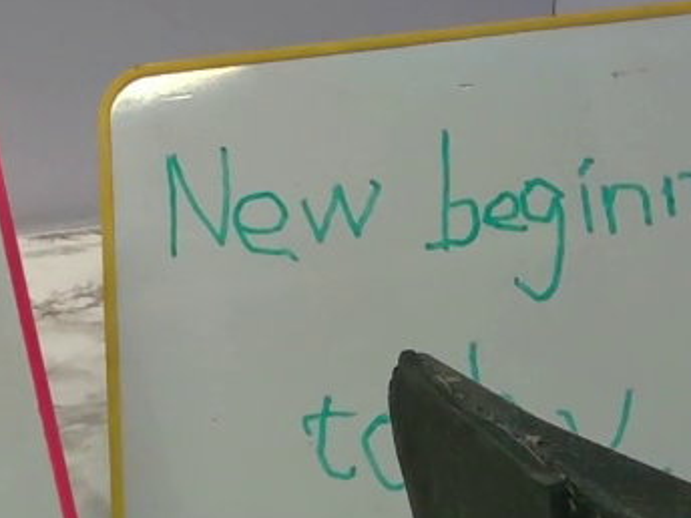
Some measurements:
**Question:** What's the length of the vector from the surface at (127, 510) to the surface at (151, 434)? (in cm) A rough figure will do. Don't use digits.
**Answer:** Four centimetres.

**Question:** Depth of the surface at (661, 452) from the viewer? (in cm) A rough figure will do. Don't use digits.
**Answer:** Forty centimetres.

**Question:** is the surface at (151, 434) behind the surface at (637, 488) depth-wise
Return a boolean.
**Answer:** True

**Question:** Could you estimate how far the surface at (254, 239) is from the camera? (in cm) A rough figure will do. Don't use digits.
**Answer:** Forty-one centimetres.

